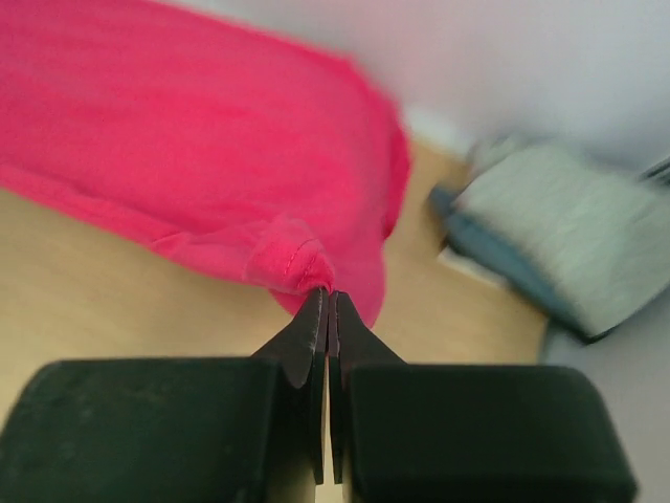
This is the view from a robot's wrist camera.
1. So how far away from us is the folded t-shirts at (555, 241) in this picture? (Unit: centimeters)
It's 43.4 centimeters away.
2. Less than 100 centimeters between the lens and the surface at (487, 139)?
Yes.
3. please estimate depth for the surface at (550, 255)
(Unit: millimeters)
About 439 millimeters from the camera.
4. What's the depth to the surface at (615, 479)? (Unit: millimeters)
It's roughly 29 millimeters from the lens.
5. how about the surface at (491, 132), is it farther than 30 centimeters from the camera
Yes.
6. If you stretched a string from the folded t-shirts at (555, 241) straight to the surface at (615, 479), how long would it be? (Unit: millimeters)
They're about 458 millimeters apart.
